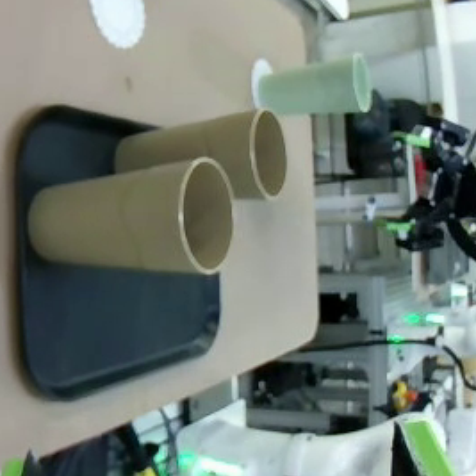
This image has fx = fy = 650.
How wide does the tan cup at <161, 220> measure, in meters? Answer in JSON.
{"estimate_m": 0.072}
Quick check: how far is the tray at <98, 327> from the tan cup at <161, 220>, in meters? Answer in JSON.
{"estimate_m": 0.200}
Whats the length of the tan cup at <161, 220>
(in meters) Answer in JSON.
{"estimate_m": 0.169}
